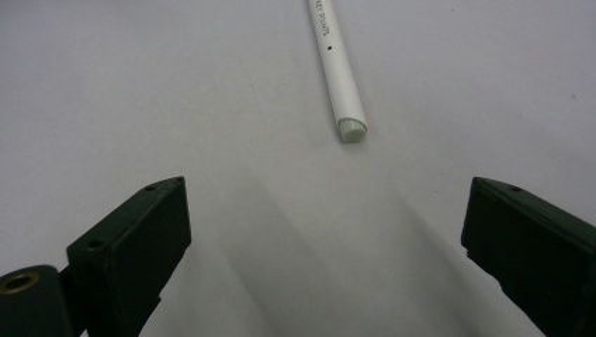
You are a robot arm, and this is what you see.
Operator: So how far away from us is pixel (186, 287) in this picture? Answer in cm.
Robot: 10.9 centimetres
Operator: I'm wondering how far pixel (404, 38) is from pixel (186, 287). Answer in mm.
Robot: 161 millimetres
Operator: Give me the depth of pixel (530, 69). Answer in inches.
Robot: 6.0 inches
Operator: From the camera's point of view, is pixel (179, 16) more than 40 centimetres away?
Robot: No
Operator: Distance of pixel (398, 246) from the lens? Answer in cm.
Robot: 11.3 centimetres
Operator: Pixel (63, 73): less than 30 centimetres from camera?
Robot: Yes
